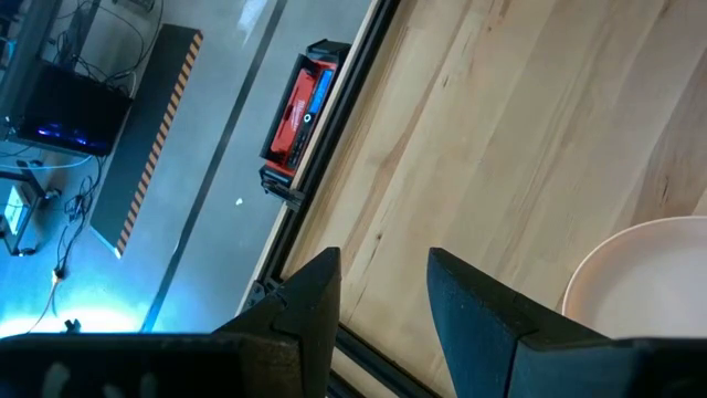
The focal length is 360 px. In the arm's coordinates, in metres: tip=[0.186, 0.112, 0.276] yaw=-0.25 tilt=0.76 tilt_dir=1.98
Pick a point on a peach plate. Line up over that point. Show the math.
Peach plate: pixel (652, 290)
Going straight down, the gripper lands at: (515, 278)
Error right in the image: about 0.107 m
Error up in the image: about -0.012 m
Image right, in the arm's axes = (cos(yaw), sin(yaw)) = (cos(-0.25), sin(-0.25)) = (0.969, -0.247)
Image up, in the arm's axes = (-sin(yaw), cos(yaw)) = (0.247, 0.969)
Move = error right * image right + error up * image up = 0.107 * (0.969, -0.247) + (-0.012) * (0.247, 0.969) = (0.101, -0.038) m
Target = tip + move = (0.186, 0.112) + (0.101, -0.038) = (0.287, 0.074) m
Length of the move = sqrt(0.101^2 + (-0.038)^2) = 0.108 m
Lined up already (within 0.02 m)? 0.108 >= 0.02, so no
